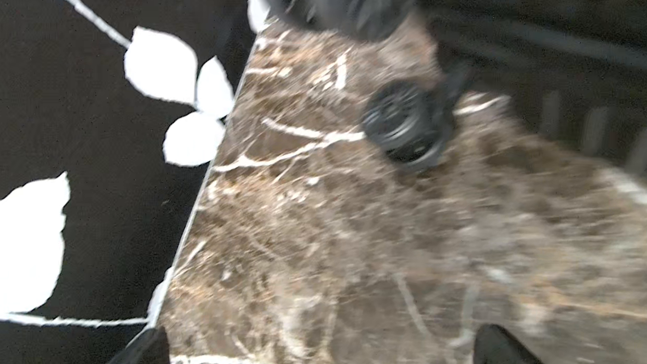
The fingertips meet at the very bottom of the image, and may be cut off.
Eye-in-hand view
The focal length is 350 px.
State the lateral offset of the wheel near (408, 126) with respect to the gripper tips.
5.8 cm to the right

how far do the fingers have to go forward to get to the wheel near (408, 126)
14.5 cm

